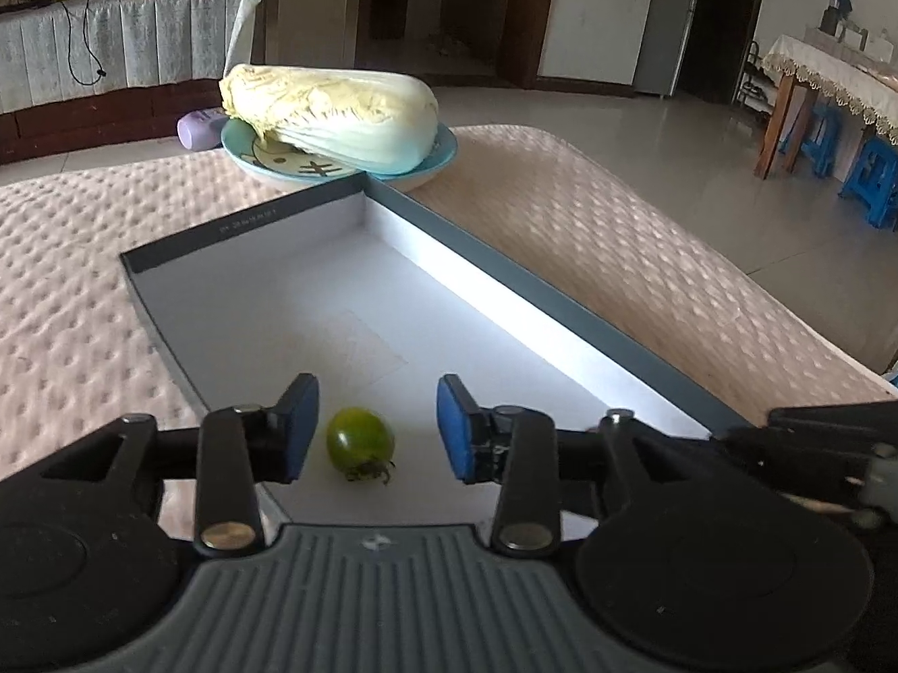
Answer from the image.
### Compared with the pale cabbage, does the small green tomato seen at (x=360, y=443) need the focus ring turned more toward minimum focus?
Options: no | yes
yes

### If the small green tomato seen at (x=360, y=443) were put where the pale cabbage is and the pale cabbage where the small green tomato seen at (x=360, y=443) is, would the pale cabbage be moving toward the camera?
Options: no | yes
yes

